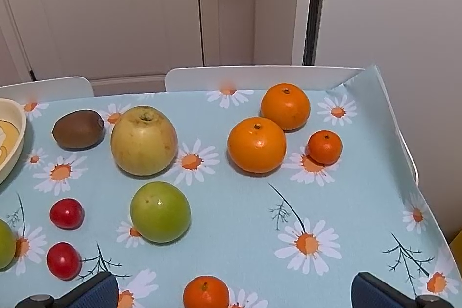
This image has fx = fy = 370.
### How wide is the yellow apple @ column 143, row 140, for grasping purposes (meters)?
0.07 m

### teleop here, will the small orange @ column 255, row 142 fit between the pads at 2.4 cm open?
No

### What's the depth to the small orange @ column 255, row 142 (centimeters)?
36 cm

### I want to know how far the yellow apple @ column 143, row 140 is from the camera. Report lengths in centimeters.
35 cm

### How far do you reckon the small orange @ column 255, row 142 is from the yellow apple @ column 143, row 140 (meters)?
0.11 m

